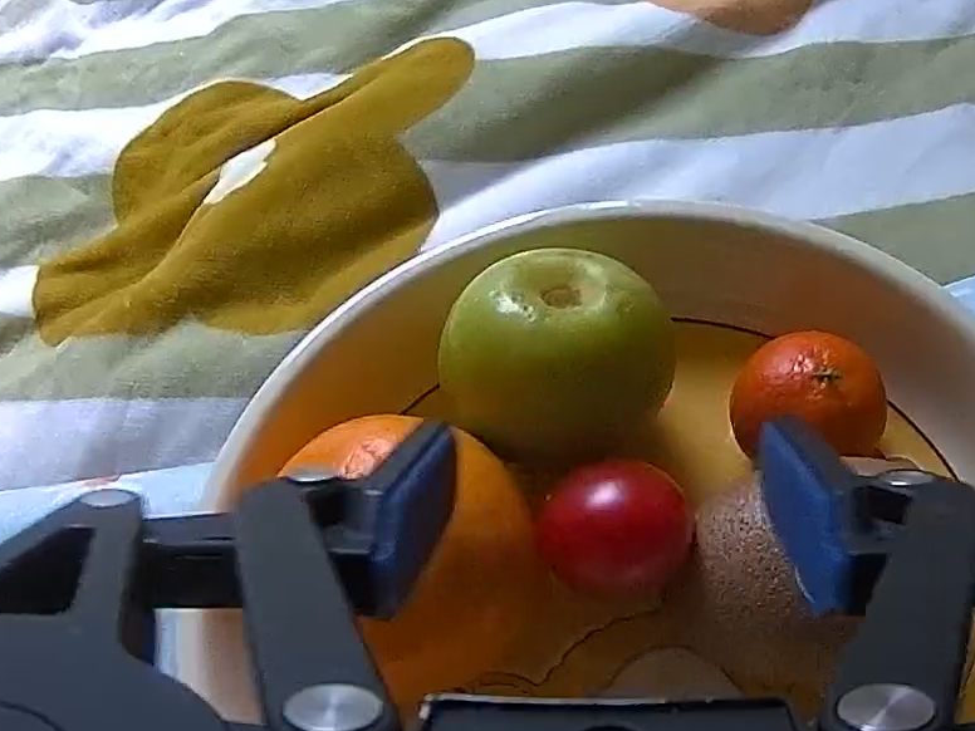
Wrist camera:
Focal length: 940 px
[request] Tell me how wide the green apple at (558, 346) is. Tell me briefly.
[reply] Around 0.051 m, I'd say.
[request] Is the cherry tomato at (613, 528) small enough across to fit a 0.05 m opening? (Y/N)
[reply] Y
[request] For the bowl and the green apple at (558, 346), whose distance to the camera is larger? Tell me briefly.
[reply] I think the bowl.
